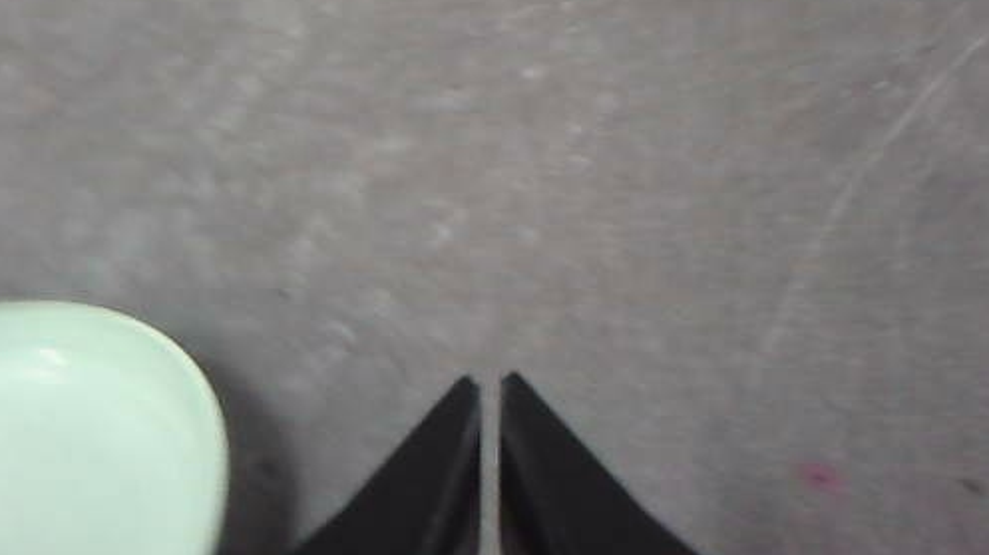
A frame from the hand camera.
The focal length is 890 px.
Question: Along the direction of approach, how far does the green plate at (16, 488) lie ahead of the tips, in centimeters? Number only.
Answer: 12.2

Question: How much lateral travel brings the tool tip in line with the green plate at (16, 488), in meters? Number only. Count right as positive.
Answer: -0.145

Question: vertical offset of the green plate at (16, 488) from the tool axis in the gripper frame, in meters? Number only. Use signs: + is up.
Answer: -0.114

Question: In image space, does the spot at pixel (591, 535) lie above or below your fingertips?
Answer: below

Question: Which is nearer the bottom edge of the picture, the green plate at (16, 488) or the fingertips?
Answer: the green plate at (16, 488)

